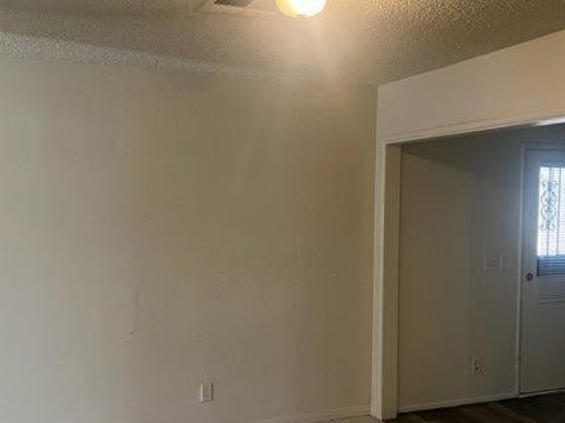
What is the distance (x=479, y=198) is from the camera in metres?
4.58

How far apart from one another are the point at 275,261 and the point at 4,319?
1677mm

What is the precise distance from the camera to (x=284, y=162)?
4.12 metres

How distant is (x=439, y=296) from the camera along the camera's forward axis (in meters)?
4.51

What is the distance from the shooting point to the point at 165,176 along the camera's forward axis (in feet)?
12.6

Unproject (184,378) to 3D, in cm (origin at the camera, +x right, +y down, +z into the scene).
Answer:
(-63, 107, 393)

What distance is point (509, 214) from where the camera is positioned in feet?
15.4

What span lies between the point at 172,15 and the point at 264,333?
7.25 ft

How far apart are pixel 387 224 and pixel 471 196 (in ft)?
2.47

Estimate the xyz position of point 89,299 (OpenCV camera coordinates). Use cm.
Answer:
(-116, 53, 370)

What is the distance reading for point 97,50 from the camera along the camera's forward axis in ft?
11.1

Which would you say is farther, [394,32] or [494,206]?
[494,206]

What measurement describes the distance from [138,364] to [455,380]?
7.74 feet

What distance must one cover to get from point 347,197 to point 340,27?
1.62 meters

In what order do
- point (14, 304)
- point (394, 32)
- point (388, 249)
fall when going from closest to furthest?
point (394, 32) < point (14, 304) < point (388, 249)

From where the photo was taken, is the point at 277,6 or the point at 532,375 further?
the point at 532,375

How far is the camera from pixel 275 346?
4.15 metres

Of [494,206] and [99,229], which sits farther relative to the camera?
[494,206]

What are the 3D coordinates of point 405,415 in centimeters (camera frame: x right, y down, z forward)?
(89, 149, 440)

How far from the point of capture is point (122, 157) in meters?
3.74

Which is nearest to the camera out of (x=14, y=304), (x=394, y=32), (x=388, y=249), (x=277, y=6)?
(x=277, y=6)

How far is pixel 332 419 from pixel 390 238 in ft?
4.42

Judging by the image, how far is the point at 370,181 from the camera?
435 centimetres
